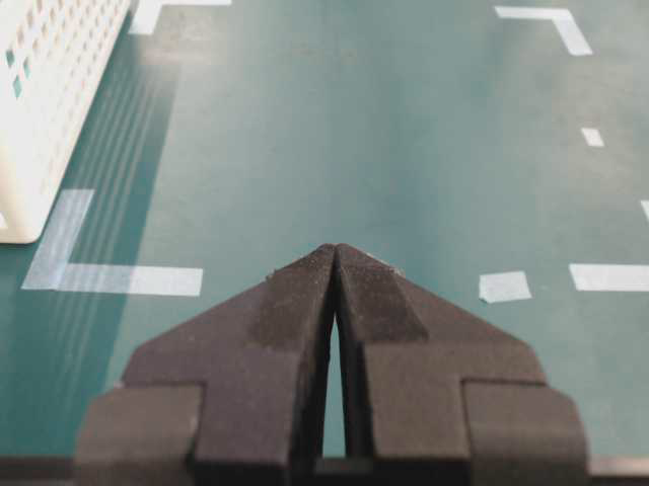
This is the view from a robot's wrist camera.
[request] Depth of point [114, 47] from the viewer?
[A] 106.1 cm [B] 71.1 cm [C] 158.3 cm [D] 47.7 cm
[reply] D
[request] Work out how far point [39, 448] is from the camera's viewpoint.
[A] 26.8 cm [B] 49.0 cm
[reply] A
[request] Calculate the distance from point [185, 233] to point [331, 412].
[A] 13.3 cm [B] 26.0 cm [C] 99.4 cm [D] 50.9 cm
[reply] A
[request] Point [502, 128] is how far from the camera?
[A] 76.6 cm [B] 43.4 cm
[reply] B
[request] whether point [185, 233] is farther from the viewer than point [331, 412]
[A] Yes [B] No
[reply] A
[request] Measure the straight-line distance from point [588, 399] to point [39, 448].
[A] 11.9 cm [B] 49.6 cm [C] 24.3 cm
[reply] C
[request] How far does the camera sit from point [250, 280]?
[A] 33.5 cm [B] 16.7 cm
[reply] A
